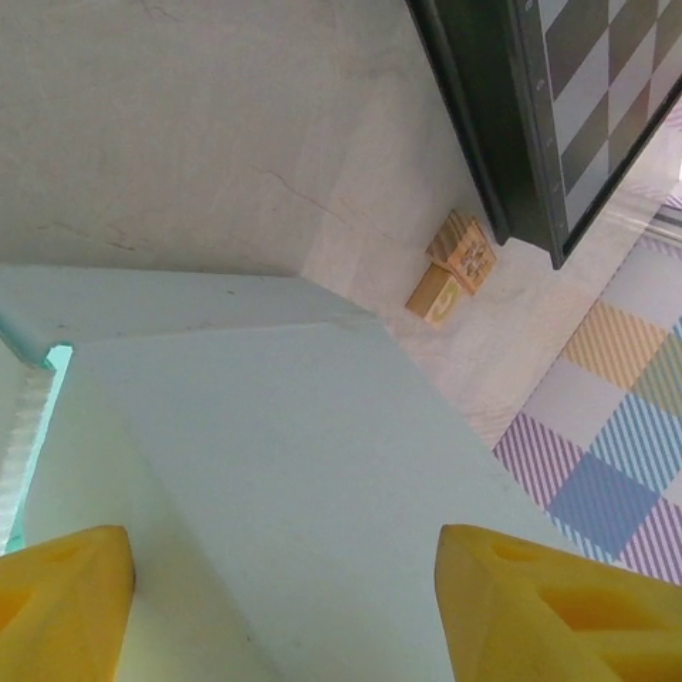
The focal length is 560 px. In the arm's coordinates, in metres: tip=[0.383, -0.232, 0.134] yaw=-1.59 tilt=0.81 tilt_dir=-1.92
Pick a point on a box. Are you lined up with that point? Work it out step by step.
Box: pixel (259, 412)
Where the gripper would land if it went straight down: (226, 502)
Offset right in the picture ~ 0.026 m
Offset up in the picture ~ -0.010 m, ignoring height (the point only appears above the landing spot because of the viewpoint)
Picture right, in the arm's axes = (cos(yaw), sin(yaw)) = (cos(-1.59), sin(-1.59)) = (-0.019, -1.000)
Picture up, in the arm's axes = (-sin(yaw), cos(yaw)) = (1.000, -0.019)
Move = offset right * picture right + offset up * picture up = 0.026 * (-0.019, -1.000) + (-0.010) * (1.000, -0.019) = (-0.010, -0.026) m
Target = tip + move = (0.383, -0.232) + (-0.010, -0.026) = (0.373, -0.258) m
Length of the move = sqrt((-0.010)**2 + (-0.026)**2) = 0.028 m
Lined up (within 0.02 m)? 0.028 >= 0.02, so no
